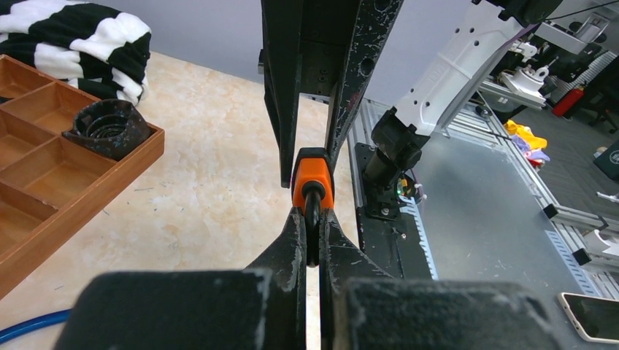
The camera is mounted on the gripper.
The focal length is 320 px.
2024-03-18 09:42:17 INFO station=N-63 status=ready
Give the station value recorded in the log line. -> The station is N-63.
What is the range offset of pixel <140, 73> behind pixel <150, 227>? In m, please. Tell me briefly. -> Behind pixel <150, 227>, at a greater camera distance, sits pixel <140, 73>, by 0.148 metres.
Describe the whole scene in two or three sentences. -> The view looks past a dark gripper at a pale, mottled tabletop, with a divided wooden tray and a black and white checked cloth on the left. On the right, a white and black robot arm stands beside a grey surface with a phone-like device on it. More equipment and a dark floor can be seen in the background.
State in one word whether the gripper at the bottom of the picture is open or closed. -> Closed
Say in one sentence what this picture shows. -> A dark gripper reaches toward an orange and black part in front of a pale work surface, with a white and black robot arm to the right.
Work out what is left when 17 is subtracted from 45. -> 28 is left
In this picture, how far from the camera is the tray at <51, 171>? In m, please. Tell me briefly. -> The camera is separated from the tray at <51, 171> by 0.406 metres.
